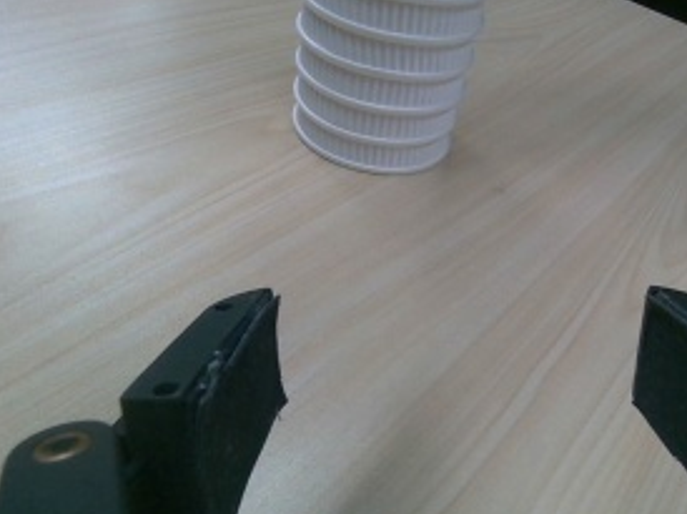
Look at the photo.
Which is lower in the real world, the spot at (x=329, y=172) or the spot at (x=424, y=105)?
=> the spot at (x=329, y=172)
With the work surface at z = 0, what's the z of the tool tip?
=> 0.060 meters
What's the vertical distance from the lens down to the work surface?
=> 0.144 meters
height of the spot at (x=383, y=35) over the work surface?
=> 0.062 meters
